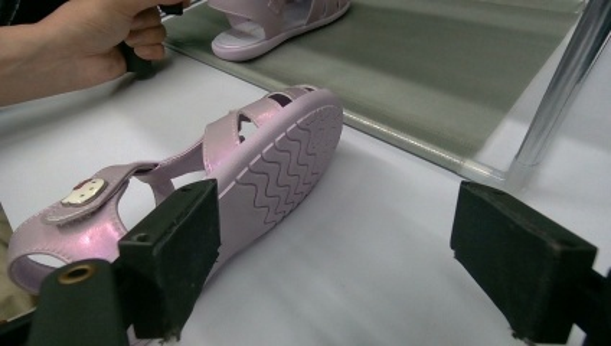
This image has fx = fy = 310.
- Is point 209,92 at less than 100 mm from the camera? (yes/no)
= No
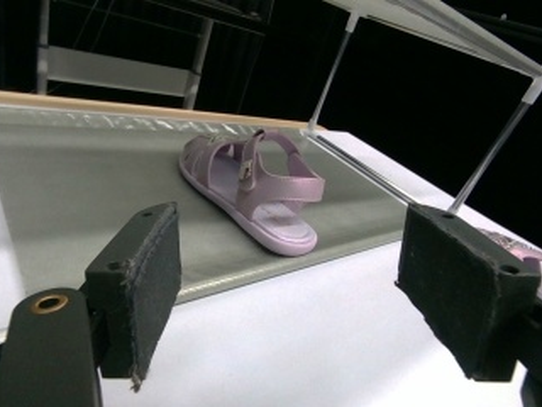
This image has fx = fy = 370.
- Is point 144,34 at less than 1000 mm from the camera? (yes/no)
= No
